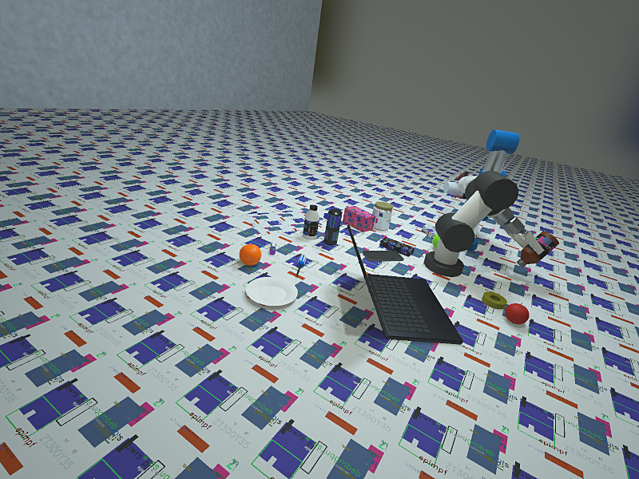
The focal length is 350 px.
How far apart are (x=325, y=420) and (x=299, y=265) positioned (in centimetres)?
55.9

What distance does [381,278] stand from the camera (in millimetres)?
1159

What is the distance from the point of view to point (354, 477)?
22.60 inches

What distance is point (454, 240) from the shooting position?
121.3cm

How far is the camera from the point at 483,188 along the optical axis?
115.6 centimetres

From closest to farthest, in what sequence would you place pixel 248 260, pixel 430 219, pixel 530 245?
pixel 248 260 → pixel 530 245 → pixel 430 219

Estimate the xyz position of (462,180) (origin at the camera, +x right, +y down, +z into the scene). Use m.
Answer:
(0.679, -0.283, 1.677)

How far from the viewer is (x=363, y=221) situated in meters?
1.506

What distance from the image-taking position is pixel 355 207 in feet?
5.226

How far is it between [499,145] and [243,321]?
1118 millimetres

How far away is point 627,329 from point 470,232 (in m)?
0.559

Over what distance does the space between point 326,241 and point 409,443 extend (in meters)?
0.814

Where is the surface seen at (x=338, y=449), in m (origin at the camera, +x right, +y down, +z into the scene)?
(0.033, 0.366, 0.615)

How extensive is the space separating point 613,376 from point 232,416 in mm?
941

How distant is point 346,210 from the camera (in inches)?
61.97

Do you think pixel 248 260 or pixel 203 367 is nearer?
pixel 203 367

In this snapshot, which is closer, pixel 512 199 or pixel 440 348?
pixel 440 348

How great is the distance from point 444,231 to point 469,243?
0.315 feet

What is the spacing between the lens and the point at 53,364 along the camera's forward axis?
2.262ft

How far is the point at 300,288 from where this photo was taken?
3.467 ft

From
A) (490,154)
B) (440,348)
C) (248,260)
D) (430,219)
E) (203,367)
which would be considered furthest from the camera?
(430,219)

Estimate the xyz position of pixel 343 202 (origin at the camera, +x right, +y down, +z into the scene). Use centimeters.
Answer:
(12.4, -19.6, 186.1)

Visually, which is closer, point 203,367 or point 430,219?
point 203,367
